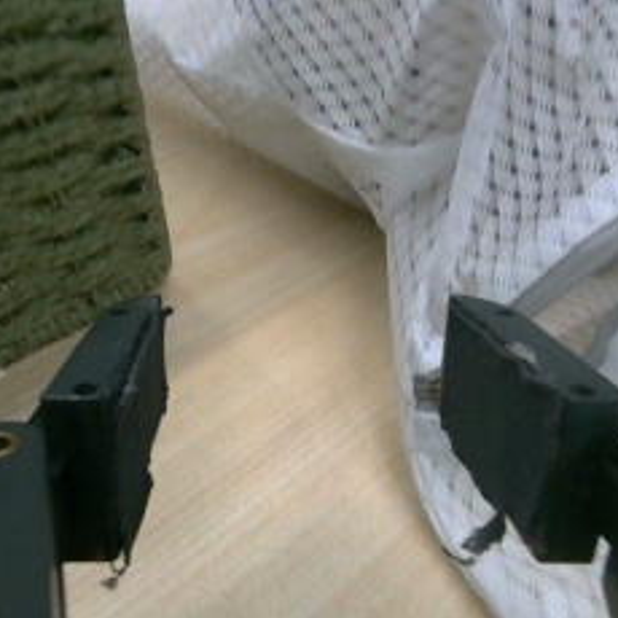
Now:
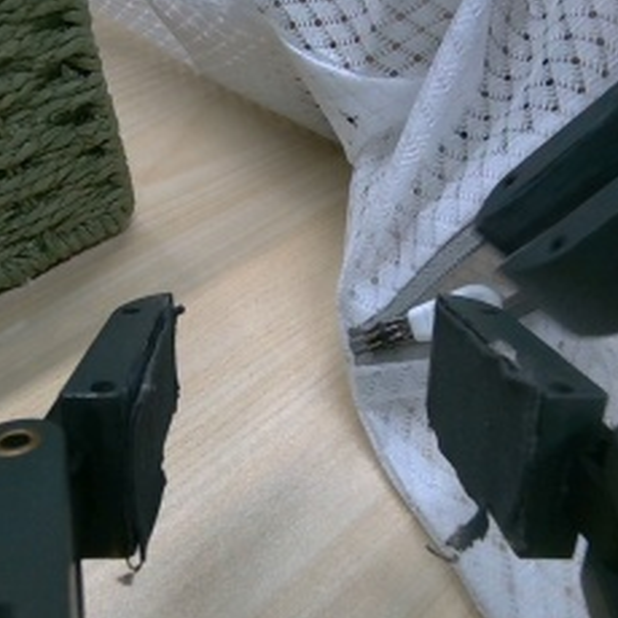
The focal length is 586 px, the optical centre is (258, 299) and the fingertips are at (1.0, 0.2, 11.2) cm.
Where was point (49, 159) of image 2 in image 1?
[102, 226]
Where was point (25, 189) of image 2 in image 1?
[79, 252]
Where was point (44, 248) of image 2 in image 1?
[91, 303]
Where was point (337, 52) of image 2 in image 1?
[360, 130]
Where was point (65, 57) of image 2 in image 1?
[122, 140]
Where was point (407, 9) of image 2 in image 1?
[419, 91]
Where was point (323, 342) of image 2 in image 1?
[346, 391]
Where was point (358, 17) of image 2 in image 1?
[378, 100]
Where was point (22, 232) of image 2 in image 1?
[74, 289]
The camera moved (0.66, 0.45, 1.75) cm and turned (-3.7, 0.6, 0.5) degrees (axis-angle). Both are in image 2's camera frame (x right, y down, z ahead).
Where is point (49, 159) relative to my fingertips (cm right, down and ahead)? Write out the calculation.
Match in image 1: (102, 226)
Lens distortion: small
Without the rotation = (102, 226) rotated by (3.7, -0.6, -0.5) degrees = (93, 188)
Disparity in x = 93 − 49 = 44 px
Pixels from centre = 93 − 258 = -165 px
Depth = (focal length × move right − pixels from centre × move ahead) ÷ disparity = (586 × 0.66 − (-165) × 1.75) ÷ 44 = (386.76 − (-288.75)) ÷ 44 = 675.51 ÷ 44 = 15.4 cm
Right of the camera = (x − centre x) × depth ÷ focal length = (49 − 258) × 15.4 ÷ 586 = -5.5 cm
Down from the camera = (y − centre y) × depth ÷ focal length = (159 − 299) × 15.4 ÷ 586 = -3.7 cm
Offset = (right, down, depth) − fingertips = (-5.5, -3.7, 15.4) − (1.0, 0.2, 11.2) = (-6.5, -3.9, 4.2) cm
Between the fingers? no
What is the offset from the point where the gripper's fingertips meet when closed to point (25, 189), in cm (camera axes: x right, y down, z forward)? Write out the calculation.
Match in image 1: (79, 252)
Lens distortion: small
Without the rotation = (79, 252) rotated by (3.7, -0.6, -0.5) degrees = (70, 215)
Disparity in x = 70 − 25 = 45 px
Pixels from centre = 70 − 258 = -188 px
Depth = (focal length × move right − pixels from centre × move ahead) ÷ disparity = (586 × 0.66 − (-188) × 1.75) ÷ 45 = (386.76 − (-329)) ÷ 45 = 715.76 ÷ 45 = 15.9 cm
Right of the camera = (x − centre x) × depth ÷ focal length = (25 − 258) × 15.9 ÷ 586 = -6.3 cm
Down from the camera = (y − centre y) × depth ÷ focal length = (189 − 299) × 15.9 ÷ 586 = -3.0 cm
Offset = (right, down, depth) − fingertips = (-6.3, -3.0, 15.9) − (1.0, 0.2, 11.2) = (-7.3, -3.2, 4.7) cm
Between the fingers? no
